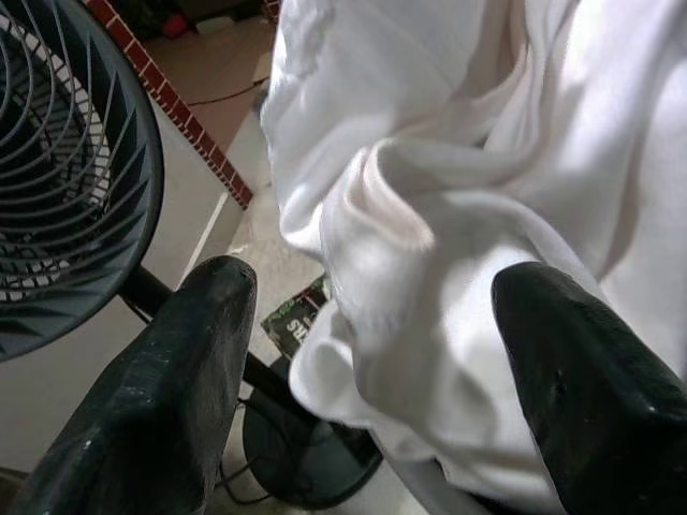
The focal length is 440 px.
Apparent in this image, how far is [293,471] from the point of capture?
81.2cm

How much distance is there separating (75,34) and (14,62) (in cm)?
4.2

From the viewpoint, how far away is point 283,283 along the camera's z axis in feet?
3.412

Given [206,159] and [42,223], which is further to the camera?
[206,159]

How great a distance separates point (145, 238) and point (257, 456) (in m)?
0.639

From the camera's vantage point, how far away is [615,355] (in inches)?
2.41

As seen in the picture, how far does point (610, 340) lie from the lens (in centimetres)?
6.4

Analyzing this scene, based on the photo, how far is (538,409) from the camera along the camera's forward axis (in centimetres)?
8.1

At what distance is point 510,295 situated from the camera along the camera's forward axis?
93 millimetres

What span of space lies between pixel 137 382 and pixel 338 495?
83.2cm

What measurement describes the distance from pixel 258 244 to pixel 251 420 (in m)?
0.462

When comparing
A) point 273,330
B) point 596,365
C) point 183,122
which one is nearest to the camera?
point 596,365

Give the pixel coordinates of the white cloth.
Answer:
(430,247)

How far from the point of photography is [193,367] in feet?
0.200

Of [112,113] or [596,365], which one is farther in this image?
[112,113]

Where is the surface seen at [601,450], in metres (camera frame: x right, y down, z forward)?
(0.037, 0.028, 0.062)

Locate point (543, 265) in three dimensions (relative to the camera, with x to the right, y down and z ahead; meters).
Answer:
(0.045, 0.001, 0.098)

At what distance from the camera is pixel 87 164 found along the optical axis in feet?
1.037
